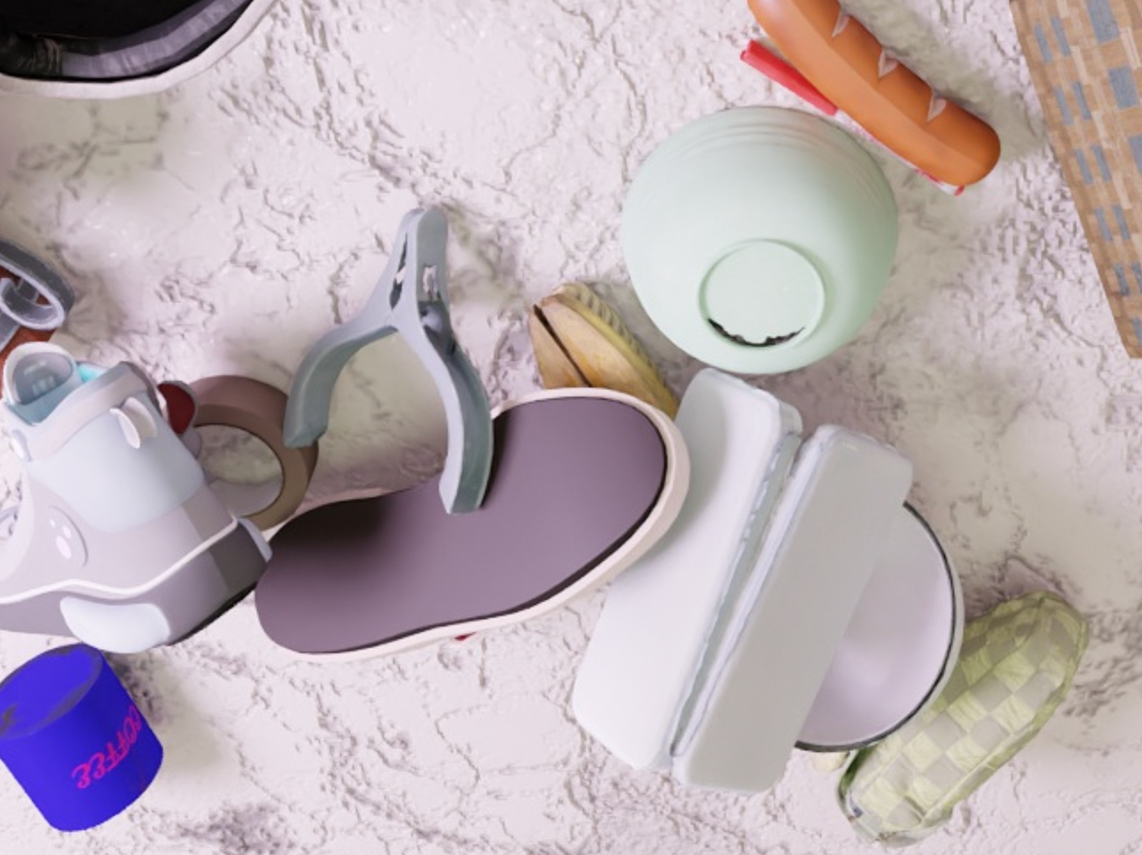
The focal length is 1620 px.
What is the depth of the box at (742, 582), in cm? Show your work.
Endpoints: (791, 406), (628, 766)
True span ≈ 21.4 cm
Span in pixels = √((791 - 628)² + (766 - 406)²) = 395 px
Depth = focal length × true span / span in pixels = 1620 × 21.4 / 395 = 87.8 cm
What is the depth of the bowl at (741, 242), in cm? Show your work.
Endpoints: (619, 237), (899, 237)
True span ≈ 14.7 cm
Span in pixels = 899 - 619 = 280 px
Depth = focal length × true span / span in pixels = 1620 × 14.7 / 280 = 85.0 cm
